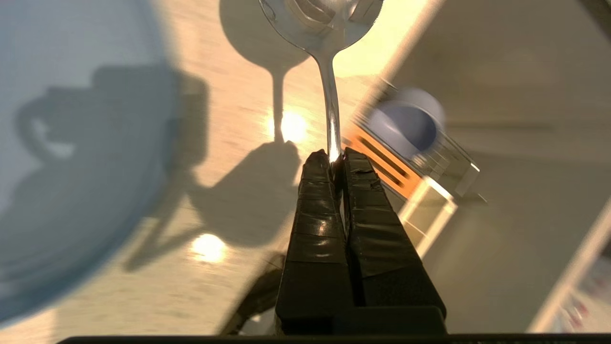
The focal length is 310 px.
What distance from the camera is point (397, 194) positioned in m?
0.506

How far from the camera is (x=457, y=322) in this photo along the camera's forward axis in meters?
0.427

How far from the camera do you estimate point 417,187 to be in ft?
1.681
